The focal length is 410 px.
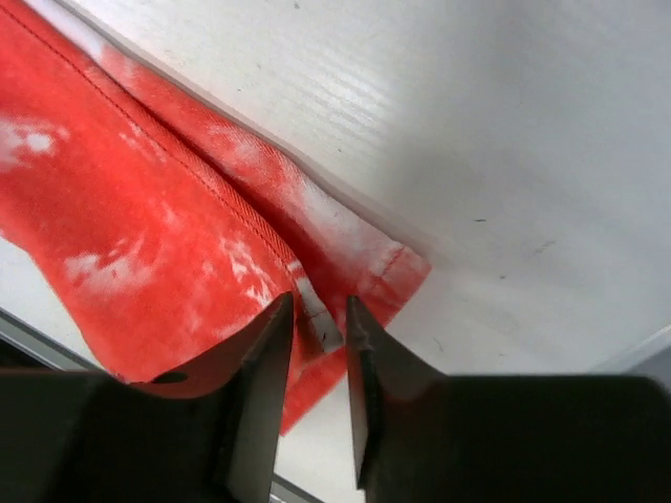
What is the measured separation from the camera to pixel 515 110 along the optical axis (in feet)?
0.393

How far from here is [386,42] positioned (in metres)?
0.121

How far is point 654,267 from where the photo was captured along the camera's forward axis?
0.133 m

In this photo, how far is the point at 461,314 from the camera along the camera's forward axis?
0.169 metres

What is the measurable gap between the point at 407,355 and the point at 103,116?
146 millimetres

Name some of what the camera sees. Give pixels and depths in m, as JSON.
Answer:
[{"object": "table", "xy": [472, 127], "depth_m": 0.126}]

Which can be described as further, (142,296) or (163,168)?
(142,296)

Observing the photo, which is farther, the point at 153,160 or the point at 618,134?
the point at 153,160

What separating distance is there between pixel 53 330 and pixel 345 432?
223 millimetres

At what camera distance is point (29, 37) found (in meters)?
0.150

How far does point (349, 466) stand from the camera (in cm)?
27.1

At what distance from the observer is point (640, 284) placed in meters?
0.138

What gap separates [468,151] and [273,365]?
0.291ft

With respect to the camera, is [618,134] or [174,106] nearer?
[618,134]

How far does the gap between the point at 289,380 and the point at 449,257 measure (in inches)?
3.35

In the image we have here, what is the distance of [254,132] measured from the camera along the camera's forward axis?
15.2 centimetres

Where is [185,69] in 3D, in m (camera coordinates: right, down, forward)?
(-0.054, -0.067, 0.146)

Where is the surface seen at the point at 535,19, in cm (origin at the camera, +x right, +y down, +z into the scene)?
(5.2, -6.2, 10.6)
